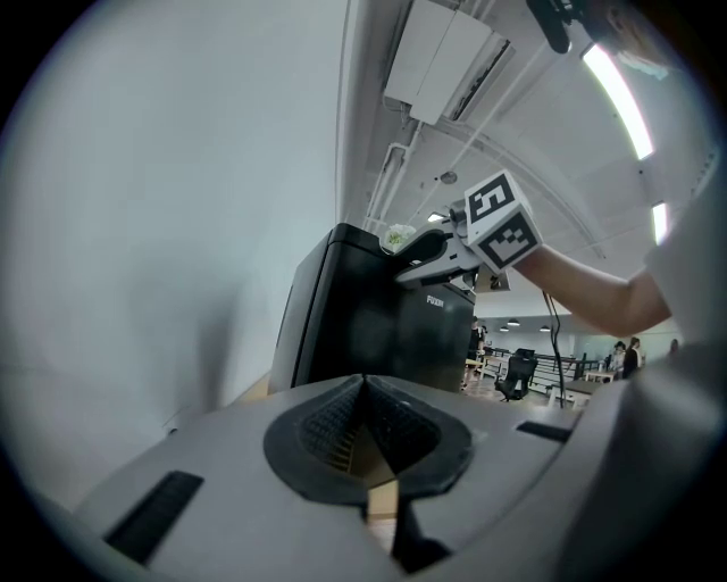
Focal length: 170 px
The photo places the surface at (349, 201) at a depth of 2.884m.
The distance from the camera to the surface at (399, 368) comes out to 0.271m.
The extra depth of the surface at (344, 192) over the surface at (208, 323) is 1.837m.
